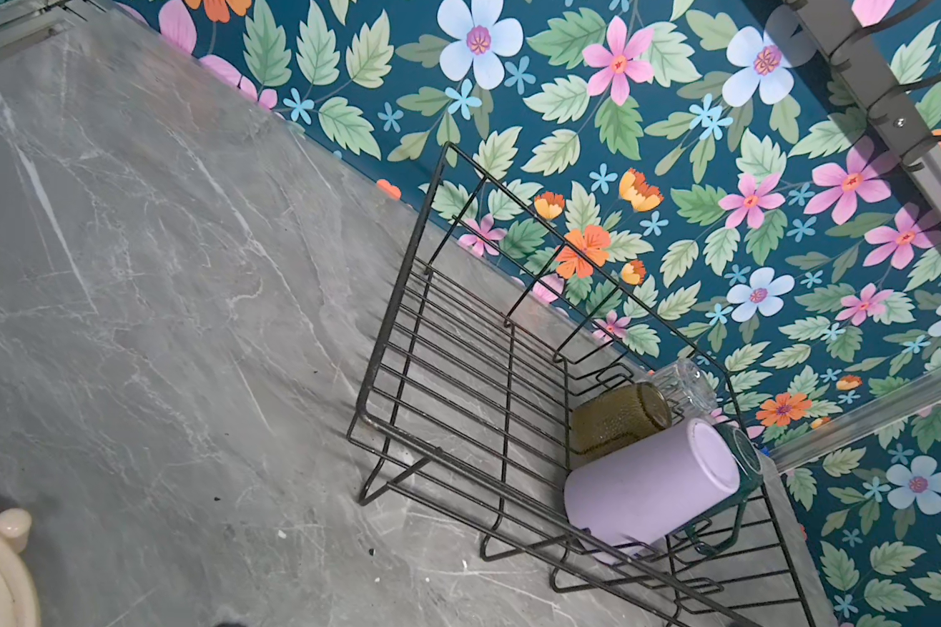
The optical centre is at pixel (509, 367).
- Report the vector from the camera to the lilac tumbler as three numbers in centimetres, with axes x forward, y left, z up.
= (39.0, -12.2, -9.0)
